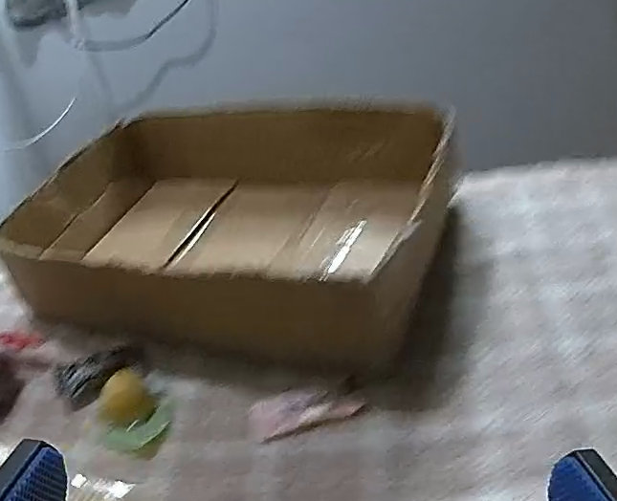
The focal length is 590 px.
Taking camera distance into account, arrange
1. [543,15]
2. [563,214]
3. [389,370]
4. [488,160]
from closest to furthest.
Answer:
[389,370] → [563,214] → [543,15] → [488,160]

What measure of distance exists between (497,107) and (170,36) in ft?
1.501

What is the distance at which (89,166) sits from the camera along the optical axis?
0.417 meters

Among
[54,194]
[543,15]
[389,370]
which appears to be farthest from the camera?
[543,15]

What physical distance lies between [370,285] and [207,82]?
633mm

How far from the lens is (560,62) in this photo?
72.5 cm

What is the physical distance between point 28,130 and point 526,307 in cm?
79.9

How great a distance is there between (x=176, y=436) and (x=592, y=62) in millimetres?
730

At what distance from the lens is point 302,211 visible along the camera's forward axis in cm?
39.4

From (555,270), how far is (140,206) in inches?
12.03

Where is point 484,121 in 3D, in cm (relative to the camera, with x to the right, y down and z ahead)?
(24.5, -18.1, 78.7)

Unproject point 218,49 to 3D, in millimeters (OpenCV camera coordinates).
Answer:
(-120, -273, 761)

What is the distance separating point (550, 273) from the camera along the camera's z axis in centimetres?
30.3

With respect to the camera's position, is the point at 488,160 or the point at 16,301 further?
the point at 488,160

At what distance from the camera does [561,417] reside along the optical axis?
0.229 m

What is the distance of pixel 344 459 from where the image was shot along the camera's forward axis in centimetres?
23.8

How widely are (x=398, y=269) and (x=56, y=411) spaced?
19.8cm

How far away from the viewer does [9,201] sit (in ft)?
2.540

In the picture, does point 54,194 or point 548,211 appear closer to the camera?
point 548,211

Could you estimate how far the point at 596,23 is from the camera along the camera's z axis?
0.685 m

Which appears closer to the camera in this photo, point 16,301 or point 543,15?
point 16,301

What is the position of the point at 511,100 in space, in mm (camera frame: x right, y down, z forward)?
(279, -209, 766)

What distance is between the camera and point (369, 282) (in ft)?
0.761
